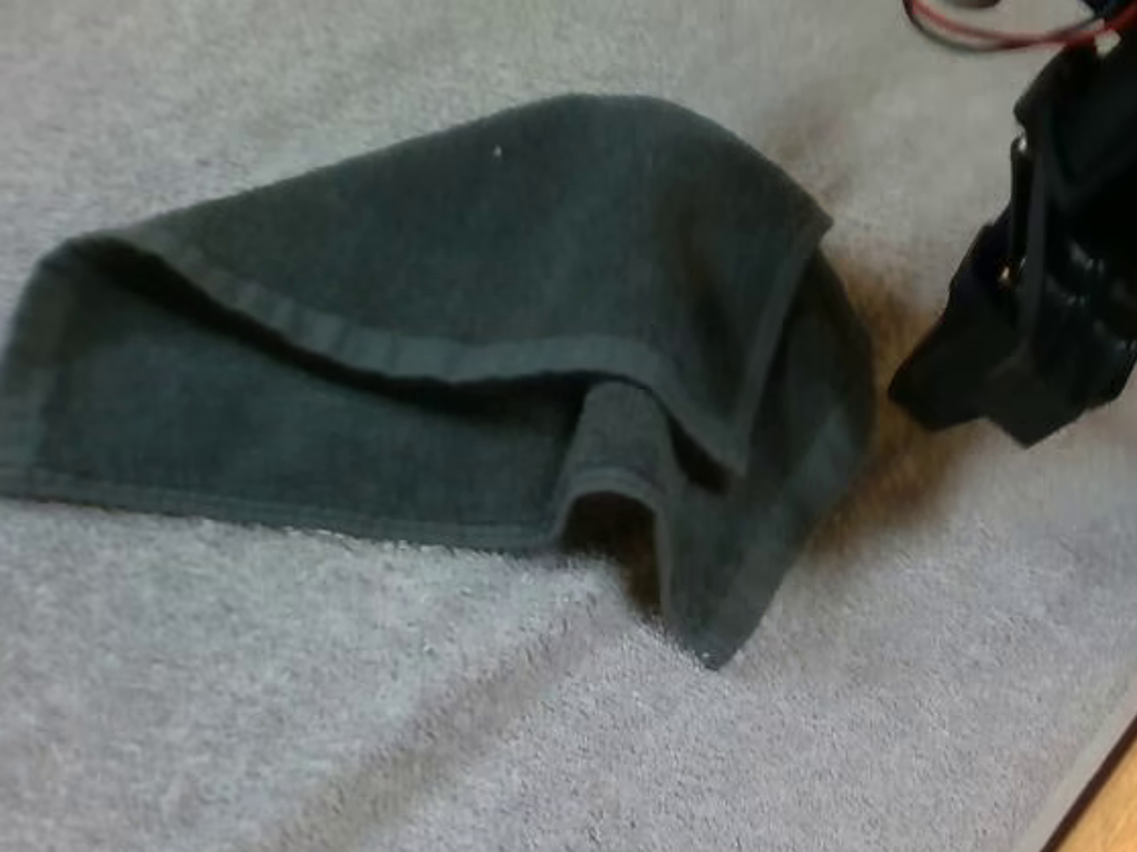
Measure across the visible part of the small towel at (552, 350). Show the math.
True size ≈ 23.3 cm
Edge pixels: (86, 236), (869, 428)
Size in pixels = √((869 − 86)² + (428 − 236)²) = 806 px
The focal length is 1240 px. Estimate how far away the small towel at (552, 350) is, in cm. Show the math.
Distance = focal length × true size ÷ size in pixels = 1240 × 23.3 ÷ 806 = 35.8 cm
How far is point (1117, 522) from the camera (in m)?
0.41
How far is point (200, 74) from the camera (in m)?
0.39
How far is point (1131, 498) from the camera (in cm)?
42.0
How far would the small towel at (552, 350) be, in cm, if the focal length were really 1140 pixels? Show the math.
Distance = focal length × true size ÷ size in pixels = 1140 × 23.3 ÷ 806 = 33.0 cm
